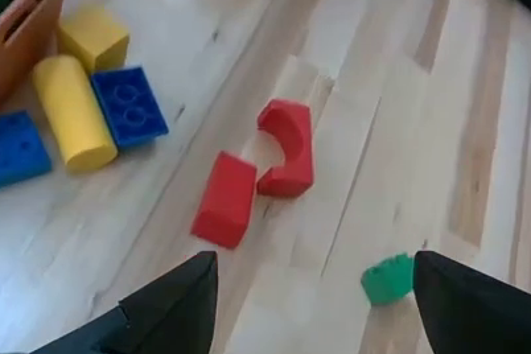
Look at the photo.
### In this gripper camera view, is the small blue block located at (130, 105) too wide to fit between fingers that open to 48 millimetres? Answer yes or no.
No.

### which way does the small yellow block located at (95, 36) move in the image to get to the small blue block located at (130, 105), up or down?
down

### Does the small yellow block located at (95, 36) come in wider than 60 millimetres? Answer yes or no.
No.

